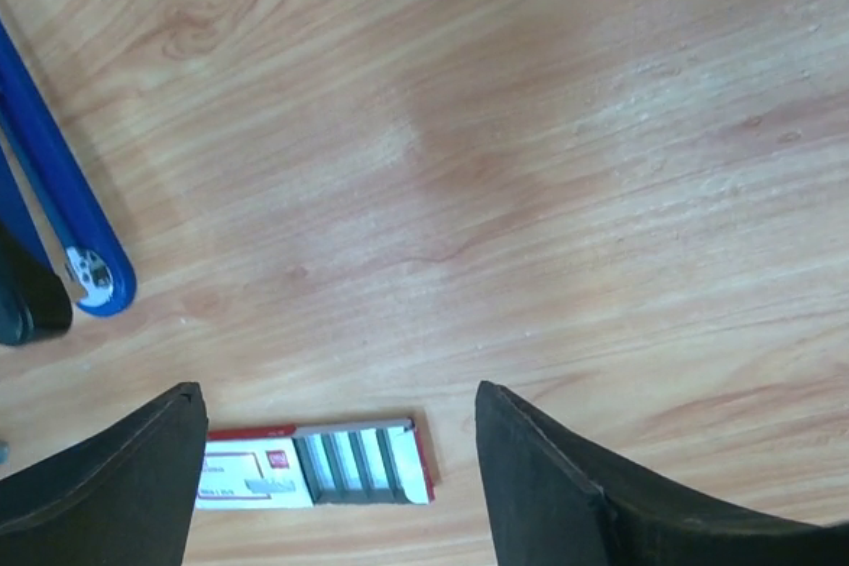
Seen from the wrist camera, the red-and-white staple box at 311,465 is offset from the fingertips by 7 millimetres to the left.
The fingertips would draw level with the red-and-white staple box at 311,465 after a forward move of 50 millimetres.
